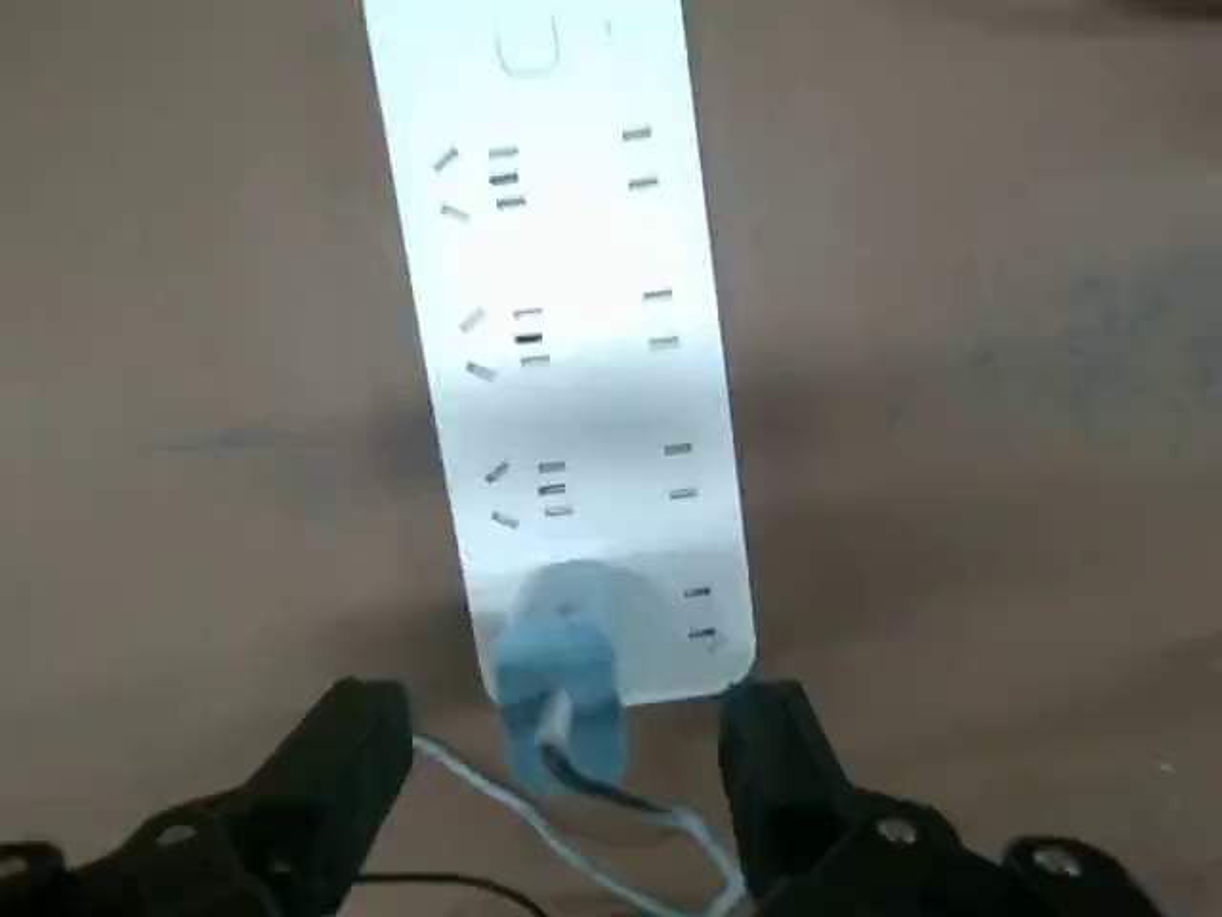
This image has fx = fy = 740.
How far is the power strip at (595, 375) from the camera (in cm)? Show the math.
Real size ≈ 8.1 cm
Opposite edges: (432, 402), (725, 355)
Size in pixels = √((725 - 432)² + (402 - 355)²) = 297 px
Depth = focal length × real size / size in pixels = 740 × 8.1 / 297 = 20.2 cm
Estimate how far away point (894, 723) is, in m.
0.245
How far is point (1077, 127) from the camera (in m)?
0.215
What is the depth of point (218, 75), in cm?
20.8
